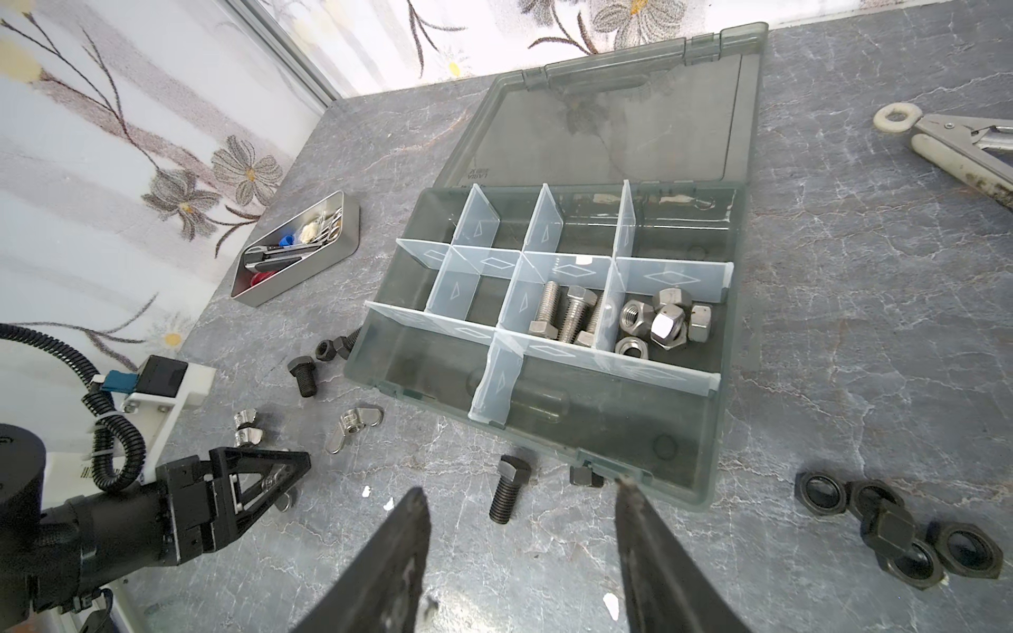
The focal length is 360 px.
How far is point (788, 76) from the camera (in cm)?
31.4
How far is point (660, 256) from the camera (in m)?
0.29
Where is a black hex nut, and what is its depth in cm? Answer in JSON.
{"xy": [888, 524], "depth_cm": 16.6}
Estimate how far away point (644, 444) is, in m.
0.25
